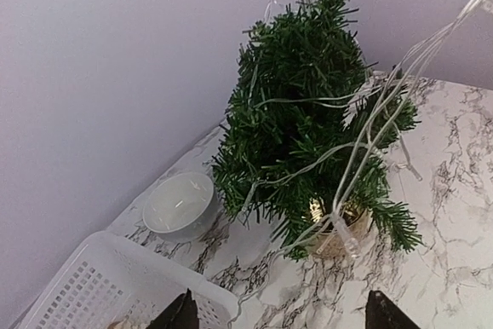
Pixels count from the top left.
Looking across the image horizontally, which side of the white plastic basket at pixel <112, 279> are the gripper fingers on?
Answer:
right
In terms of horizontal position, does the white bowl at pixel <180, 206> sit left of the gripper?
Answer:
Yes.
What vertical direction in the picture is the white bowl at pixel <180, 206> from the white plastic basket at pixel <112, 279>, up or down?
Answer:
up
